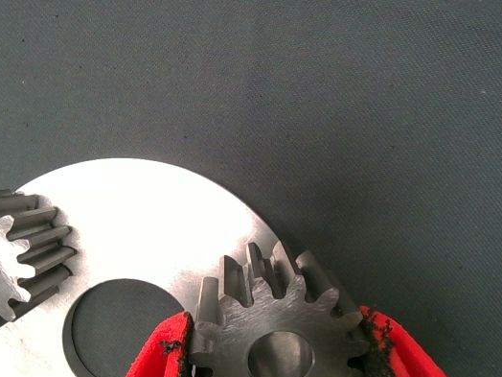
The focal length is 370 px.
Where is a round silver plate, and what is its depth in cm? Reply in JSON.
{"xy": [153, 223], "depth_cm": 13.2}
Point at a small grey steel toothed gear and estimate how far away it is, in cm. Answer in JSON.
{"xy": [244, 347], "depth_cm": 8.2}
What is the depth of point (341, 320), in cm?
8.1
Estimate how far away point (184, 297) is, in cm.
13.6
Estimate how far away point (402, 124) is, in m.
0.136
